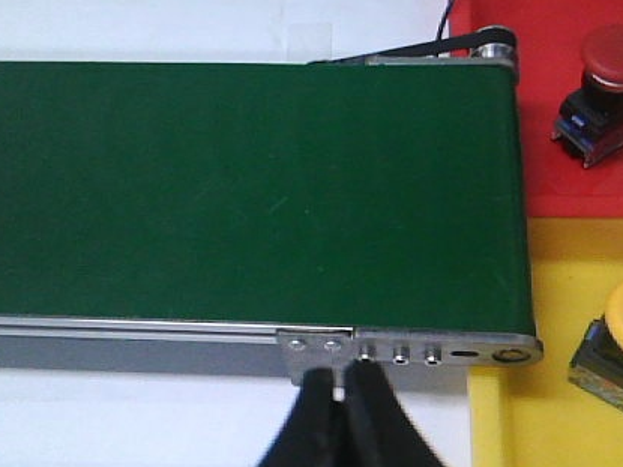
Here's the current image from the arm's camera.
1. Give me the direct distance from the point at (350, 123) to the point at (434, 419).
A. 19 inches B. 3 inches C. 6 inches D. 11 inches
C
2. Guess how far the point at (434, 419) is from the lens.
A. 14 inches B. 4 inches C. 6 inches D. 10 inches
A
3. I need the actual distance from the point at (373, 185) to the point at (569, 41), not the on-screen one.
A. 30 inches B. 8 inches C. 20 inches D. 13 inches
B
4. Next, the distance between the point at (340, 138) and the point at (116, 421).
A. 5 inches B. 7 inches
B
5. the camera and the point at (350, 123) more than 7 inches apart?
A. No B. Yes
B
